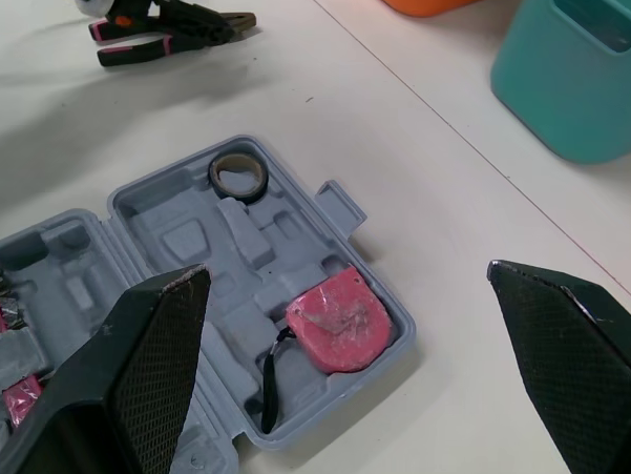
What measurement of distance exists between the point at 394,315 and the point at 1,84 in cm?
37.7

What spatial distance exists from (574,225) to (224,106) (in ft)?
1.064

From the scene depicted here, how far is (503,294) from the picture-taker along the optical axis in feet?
0.315

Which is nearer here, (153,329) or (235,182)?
(153,329)

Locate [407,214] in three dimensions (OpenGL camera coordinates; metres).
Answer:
(0.074, 0.018, -0.330)

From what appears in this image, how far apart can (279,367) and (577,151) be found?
0.334 metres

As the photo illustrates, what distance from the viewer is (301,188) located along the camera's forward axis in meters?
0.310

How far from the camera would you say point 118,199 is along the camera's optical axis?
28.2cm

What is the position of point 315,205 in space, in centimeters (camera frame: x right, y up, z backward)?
(0.0, 2.3, -30.2)

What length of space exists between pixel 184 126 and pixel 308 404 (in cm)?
24.7

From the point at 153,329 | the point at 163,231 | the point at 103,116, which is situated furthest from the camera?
the point at 103,116

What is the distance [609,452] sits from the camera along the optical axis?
0.061m

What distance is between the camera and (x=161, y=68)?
38.3 centimetres

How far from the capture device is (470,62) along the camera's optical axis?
45.9 centimetres

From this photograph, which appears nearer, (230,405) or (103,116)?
(230,405)

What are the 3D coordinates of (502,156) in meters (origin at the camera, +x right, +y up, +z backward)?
(0.176, 0.076, -0.386)

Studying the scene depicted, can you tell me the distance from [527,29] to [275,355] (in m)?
0.350

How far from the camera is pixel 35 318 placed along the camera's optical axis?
246 mm

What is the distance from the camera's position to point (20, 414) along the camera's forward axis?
0.208 meters

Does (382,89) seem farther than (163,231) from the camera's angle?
Yes

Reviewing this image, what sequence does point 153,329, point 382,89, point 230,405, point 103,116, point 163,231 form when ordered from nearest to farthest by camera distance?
point 153,329
point 230,405
point 163,231
point 103,116
point 382,89

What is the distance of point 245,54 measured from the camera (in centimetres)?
41.3

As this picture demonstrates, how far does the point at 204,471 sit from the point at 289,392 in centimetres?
6.1
